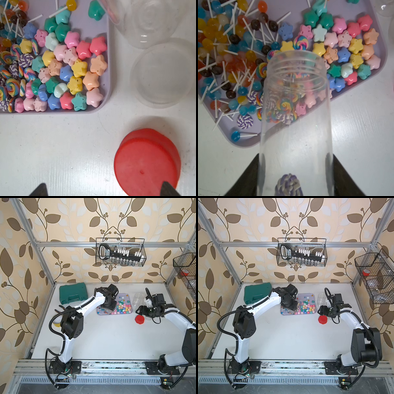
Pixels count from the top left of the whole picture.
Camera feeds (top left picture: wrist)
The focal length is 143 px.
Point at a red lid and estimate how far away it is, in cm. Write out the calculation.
Location: (142, 162)
Edges: (122, 189), (172, 141)
Apparent size = sqrt((172 - 122)**2 + (189 - 141)**2) = 69 px
Physical size ~ 7.2 cm
Distance = focal length * physical size / apparent size = 143 * 7.2 / 69 = 14.9 cm
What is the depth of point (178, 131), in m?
0.16
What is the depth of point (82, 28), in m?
0.20
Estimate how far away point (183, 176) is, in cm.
15.8
